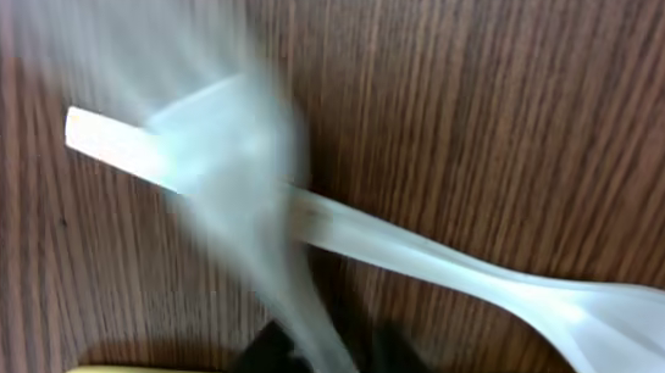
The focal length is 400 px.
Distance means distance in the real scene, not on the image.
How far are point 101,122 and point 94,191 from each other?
18 millimetres

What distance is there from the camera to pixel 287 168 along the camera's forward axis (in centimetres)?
8.2

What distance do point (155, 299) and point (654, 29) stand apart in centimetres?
12.4

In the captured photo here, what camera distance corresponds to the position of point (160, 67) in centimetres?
8.2

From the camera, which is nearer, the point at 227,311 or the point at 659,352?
the point at 659,352

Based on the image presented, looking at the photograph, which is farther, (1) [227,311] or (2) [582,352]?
(1) [227,311]

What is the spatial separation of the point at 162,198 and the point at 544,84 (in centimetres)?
8.5

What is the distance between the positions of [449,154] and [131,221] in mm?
75

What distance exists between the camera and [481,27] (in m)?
0.078

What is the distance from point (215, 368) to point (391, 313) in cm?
4.9

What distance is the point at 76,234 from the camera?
0.313 ft

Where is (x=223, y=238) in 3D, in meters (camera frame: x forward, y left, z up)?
(0.088, 0.024, -0.012)

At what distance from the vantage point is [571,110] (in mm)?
81

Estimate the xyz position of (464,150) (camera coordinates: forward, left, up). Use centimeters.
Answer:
(8.4, -2.8, 0.8)

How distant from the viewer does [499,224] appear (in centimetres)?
8.7

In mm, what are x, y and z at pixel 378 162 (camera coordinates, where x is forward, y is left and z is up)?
(85, -10, 5)

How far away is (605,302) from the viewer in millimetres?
79

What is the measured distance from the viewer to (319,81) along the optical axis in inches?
3.23

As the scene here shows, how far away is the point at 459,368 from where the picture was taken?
3.80 inches

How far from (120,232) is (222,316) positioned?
32 mm
